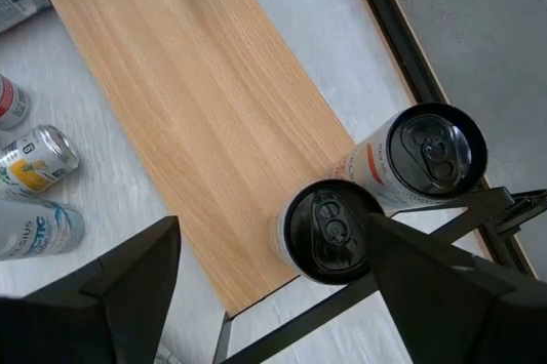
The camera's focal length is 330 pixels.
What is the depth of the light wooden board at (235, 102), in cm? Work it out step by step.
Real size ~ 19.2 cm
Endpoints: (140, 157), (300, 66)
Apparent size = sqrt((300 - 140)**2 + (157 - 66)**2) = 184 px
Depth = focal length * real size / apparent size = 330 * 19.2 / 184 = 34.4 cm
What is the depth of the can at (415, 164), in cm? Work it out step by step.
Real size ~ 5.2 cm
Endpoints: (383, 124), (445, 202)
Apparent size = sqrt((445 - 383)**2 + (202 - 124)**2) = 100 px
Depth = focal length * real size / apparent size = 330 * 5.2 / 100 = 17.2 cm
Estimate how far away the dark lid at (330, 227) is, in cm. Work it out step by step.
Real size ~ 5.4 cm
Endpoints: (318, 281), (342, 179)
Apparent size = sqrt((342 - 318)**2 + (281 - 179)**2) = 105 px
Depth = focal length * real size / apparent size = 330 * 5.4 / 105 = 17.0 cm
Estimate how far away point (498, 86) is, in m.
1.26
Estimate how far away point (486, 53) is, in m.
1.29
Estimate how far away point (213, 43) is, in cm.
36.0
